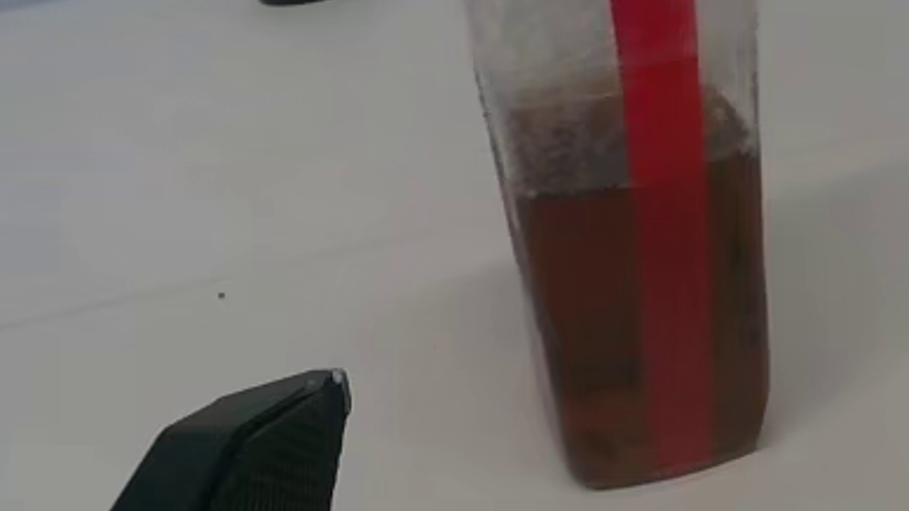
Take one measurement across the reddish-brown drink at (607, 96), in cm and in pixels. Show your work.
Actual size ≈ 4.6 cm
Edge pixels: (485, 125), (757, 62)
Size in the image = sqrt((757 - 485)^2 + (125 - 62)^2) = 279 px
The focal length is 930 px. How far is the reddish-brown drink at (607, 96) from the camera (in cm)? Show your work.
Depth = focal length * actual size / size in the image = 930 * 4.6 / 279 = 15.3 cm
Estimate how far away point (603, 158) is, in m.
0.154
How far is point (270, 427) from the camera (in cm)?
8.0
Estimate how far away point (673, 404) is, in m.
0.180
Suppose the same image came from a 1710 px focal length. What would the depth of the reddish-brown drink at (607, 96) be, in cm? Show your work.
Depth = focal length * actual size / size in the image = 1710 * 4.6 / 279 = 28.2 cm
